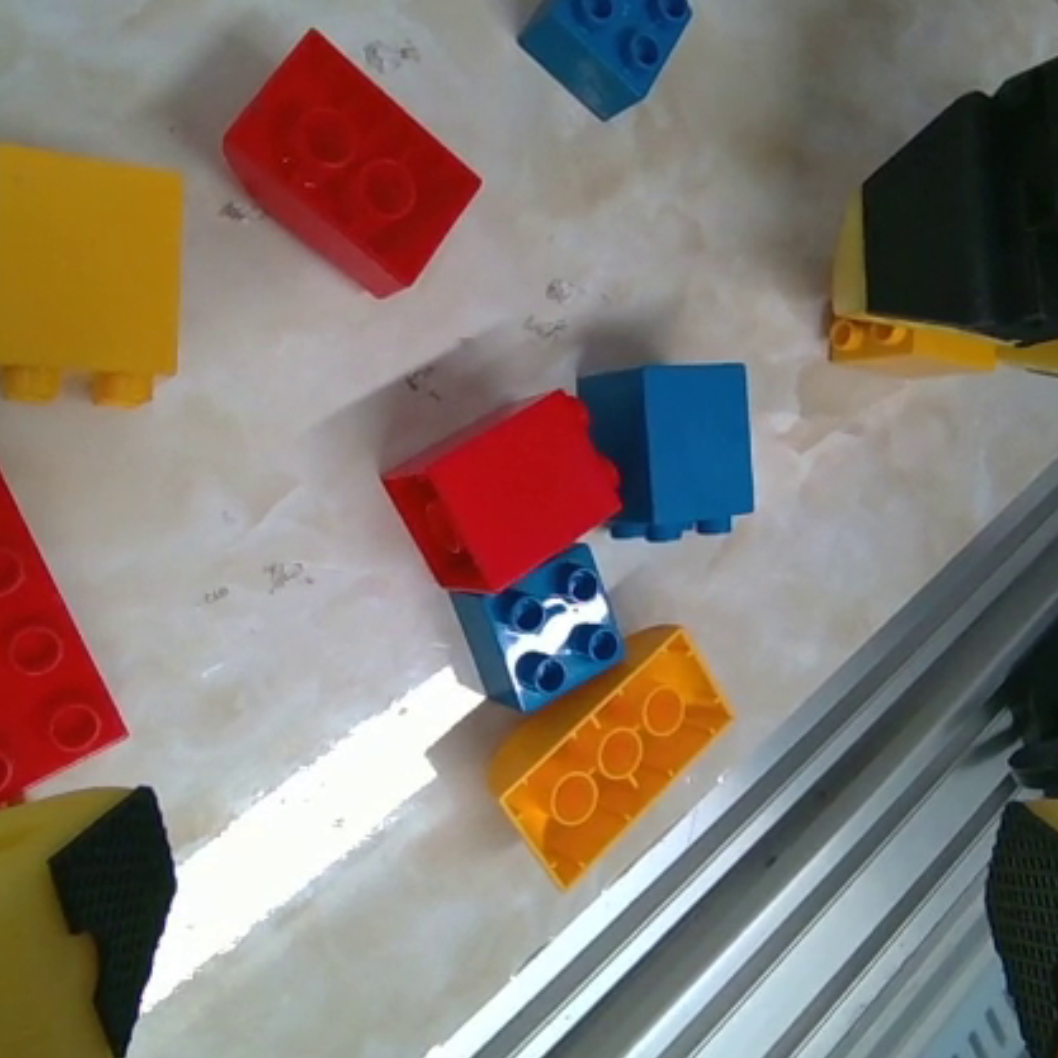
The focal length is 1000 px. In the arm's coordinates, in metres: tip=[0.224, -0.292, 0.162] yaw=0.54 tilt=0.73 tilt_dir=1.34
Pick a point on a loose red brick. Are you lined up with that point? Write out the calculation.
Loose red brick: at (356, 156)
Going straight down, the gripper lands at: (221, 658)
Offset right in the picture ≈ 0.020 m
Offset up in the picture ≈ 0.108 m
Picture right, in the arm's axes = (cos(yaw), sin(yaw)) = (cos(0.54), sin(0.54)) = (0.858, 0.514)
Picture up, in the arm's axes = (-sin(yaw), cos(yaw)) = (-0.514, 0.858)
Move = offset right · picture right + offset up · picture up = 0.020 · (0.858, 0.514) + 0.108 · (-0.514, 0.858) = (-0.038, 0.103) m
New position = tip + move = (0.224, -0.292) + (-0.038, 0.103) = (0.186, -0.189) m
Length of the move = √((-0.038)² + 0.103²) = 0.110 m
Lined up (within 0.02 m)? 0.110 ≥ 0.02, so no
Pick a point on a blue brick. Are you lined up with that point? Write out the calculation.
Blue brick: at (607, 16)
Going straight down, the gripper lands at: (221, 658)
Offset right in the picture ≈ 0.081 m
Offset up in the picture ≈ 0.154 m
Picture right, in the arm's axes = (cos(yaw), sin(yaw)) = (cos(0.54), sin(0.54)) = (0.858, 0.514)
Picture up, in the arm's axes = (-sin(yaw), cos(yaw)) = (-0.514, 0.858)
Move = offset right · picture right + offset up · picture up = 0.081 · (0.858, 0.514) + 0.154 · (-0.514, 0.858) = (-0.010, 0.174) m
New position = tip + move = (0.224, -0.292) + (-0.010, 0.174) = (0.214, -0.118) m
Length of the move = √((-0.010)² + 0.174²) = 0.174 m
Lined up (within 0.02 m)? 0.174 ≥ 0.02, so no
